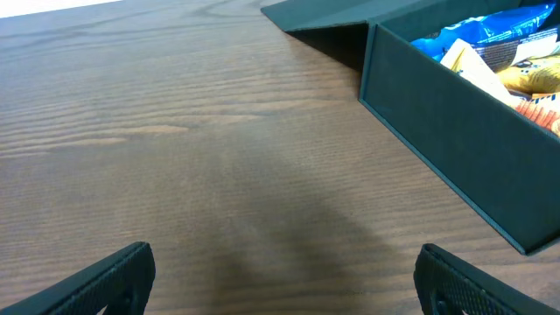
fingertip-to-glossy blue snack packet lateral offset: 21.8 centimetres right
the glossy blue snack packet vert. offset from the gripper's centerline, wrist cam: 6.8 centimetres up
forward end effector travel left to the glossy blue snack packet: 23.0 centimetres
